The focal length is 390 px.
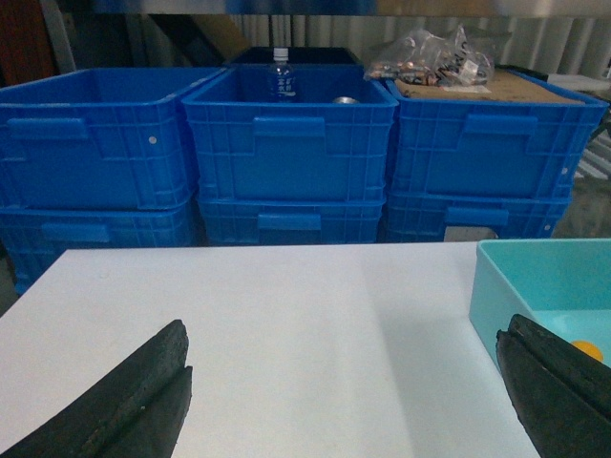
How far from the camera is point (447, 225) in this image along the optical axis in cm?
69.2

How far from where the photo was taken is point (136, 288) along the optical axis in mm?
516

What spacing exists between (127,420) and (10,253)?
2.410 feet

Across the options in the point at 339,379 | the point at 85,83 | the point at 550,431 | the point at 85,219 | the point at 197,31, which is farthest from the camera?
the point at 197,31

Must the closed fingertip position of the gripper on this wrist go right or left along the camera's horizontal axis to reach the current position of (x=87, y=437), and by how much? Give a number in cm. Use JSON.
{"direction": "left", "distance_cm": 4.6}

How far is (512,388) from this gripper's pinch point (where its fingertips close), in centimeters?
4.4

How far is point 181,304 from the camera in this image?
490 mm

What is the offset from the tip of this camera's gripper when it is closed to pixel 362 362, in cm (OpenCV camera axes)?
(4.1, 10.8, 30.7)

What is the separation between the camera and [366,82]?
31.83 inches

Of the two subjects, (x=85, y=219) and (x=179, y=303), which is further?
(x=85, y=219)

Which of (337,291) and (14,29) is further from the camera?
(14,29)

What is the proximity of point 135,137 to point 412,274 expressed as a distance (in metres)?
0.43

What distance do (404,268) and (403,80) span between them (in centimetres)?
40.6

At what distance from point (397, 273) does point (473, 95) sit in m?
0.39

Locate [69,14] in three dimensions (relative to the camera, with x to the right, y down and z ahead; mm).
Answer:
(-567, -519, 885)

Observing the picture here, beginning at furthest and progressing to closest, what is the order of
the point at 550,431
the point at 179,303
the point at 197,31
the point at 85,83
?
the point at 197,31, the point at 85,83, the point at 179,303, the point at 550,431

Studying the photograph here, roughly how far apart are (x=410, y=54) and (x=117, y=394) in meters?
0.81

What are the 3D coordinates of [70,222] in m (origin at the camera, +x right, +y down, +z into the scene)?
(-0.384, -0.026, 0.602)

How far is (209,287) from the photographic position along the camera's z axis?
1.702 ft

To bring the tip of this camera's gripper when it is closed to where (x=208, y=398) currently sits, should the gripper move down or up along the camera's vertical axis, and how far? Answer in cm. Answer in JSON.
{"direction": "down", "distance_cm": 13.0}

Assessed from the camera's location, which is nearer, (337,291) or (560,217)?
(337,291)

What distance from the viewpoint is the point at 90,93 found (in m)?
0.81

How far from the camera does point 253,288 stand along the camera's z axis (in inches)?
20.36

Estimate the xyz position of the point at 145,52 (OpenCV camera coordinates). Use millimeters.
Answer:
(-498, -551, 1127)

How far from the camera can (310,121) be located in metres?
0.55

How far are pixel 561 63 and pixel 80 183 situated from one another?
2335 millimetres

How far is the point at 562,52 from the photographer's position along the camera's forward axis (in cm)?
197.6
